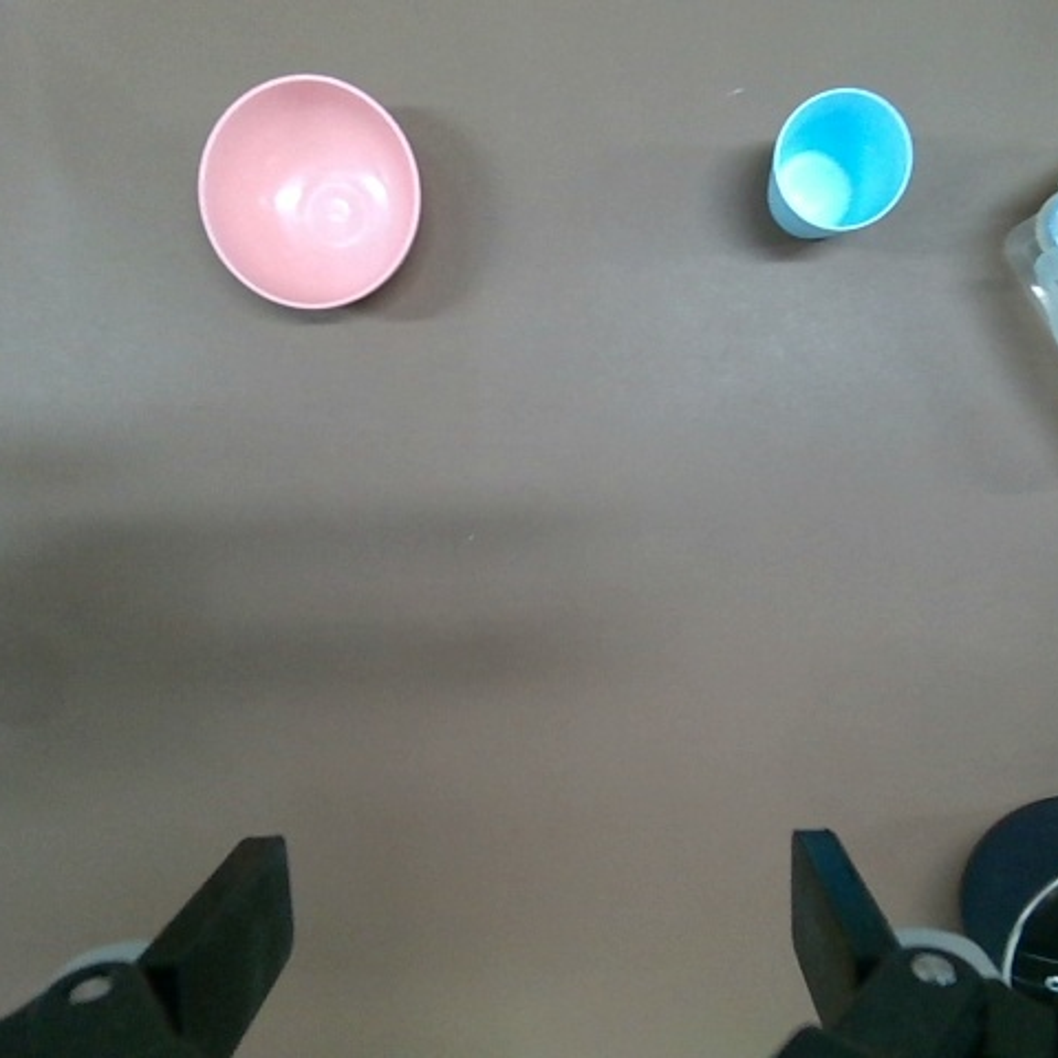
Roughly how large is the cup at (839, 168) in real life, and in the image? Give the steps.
Actual size ≈ 9.0 cm
Opposite edges: (839, 89), (839, 232)
Size in the image = 232 - 89 = 143 px
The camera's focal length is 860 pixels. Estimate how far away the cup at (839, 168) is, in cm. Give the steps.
Depth = focal length × actual size / size in the image = 860 × 9.0 / 143 = 54.1 cm
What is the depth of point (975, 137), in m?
0.545
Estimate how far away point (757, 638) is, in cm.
59.8
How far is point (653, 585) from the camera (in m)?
0.595
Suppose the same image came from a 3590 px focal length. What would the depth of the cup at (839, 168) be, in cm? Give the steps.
Depth = focal length × actual size / size in the image = 3590 × 9.0 / 143 = 225.9 cm
